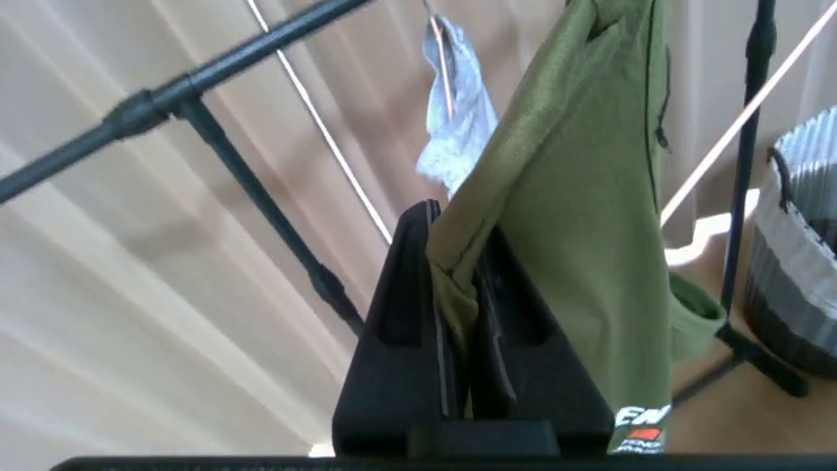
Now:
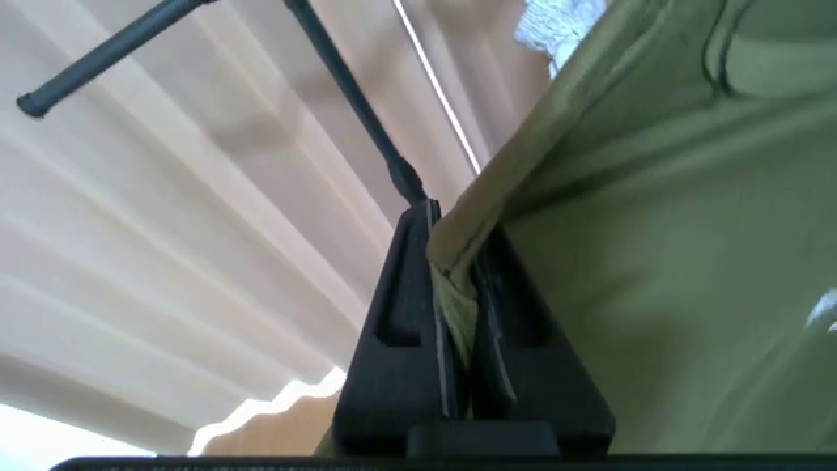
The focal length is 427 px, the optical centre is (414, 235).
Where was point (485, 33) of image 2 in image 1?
[398, 138]
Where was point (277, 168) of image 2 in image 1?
[198, 270]
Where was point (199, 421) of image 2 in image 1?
out of view
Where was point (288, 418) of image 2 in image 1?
out of view
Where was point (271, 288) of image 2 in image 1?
[192, 394]
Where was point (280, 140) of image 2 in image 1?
[200, 243]
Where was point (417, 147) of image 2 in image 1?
[342, 240]
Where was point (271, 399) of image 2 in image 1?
out of view
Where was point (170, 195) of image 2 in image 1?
[75, 307]
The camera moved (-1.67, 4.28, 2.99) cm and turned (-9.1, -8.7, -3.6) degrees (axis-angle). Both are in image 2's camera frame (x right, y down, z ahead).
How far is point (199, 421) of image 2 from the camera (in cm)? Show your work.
Match in image 1: out of view, so can't triangulate
Depth by eye ≈ 141.5 cm
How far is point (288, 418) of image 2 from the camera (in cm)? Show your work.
Match in image 1: out of view, so can't triangulate
Depth by eye ≈ 138.6 cm
